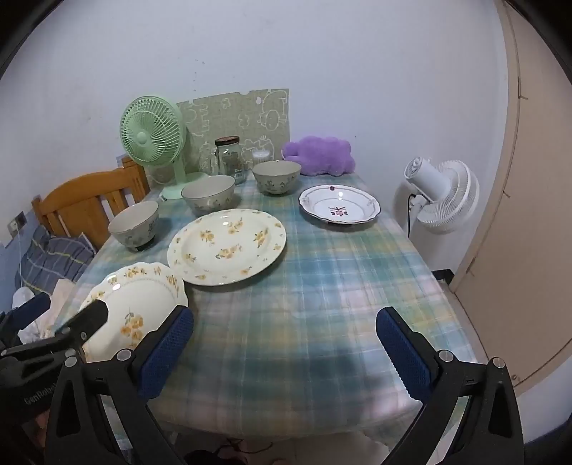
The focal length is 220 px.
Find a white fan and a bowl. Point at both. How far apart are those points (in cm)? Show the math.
White fan: pixel (447, 187), depth ≈ 56.4 cm
Bowl: pixel (277, 176), depth ≈ 48.7 cm
Difference across the image ≈ 55.8 cm
Depth difference = 56.4 − 48.7 = 7.7 cm
Distance = √(difference across the image² + depth difference²) = √(55.8² + 7.7²) = 56.3 cm
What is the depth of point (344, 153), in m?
0.633
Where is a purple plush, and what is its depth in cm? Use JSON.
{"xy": [328, 155], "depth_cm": 62.4}
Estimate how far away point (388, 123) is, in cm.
63.2
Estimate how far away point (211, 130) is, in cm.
63.9
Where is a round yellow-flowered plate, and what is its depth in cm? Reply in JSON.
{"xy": [229, 246], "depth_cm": 39.0}
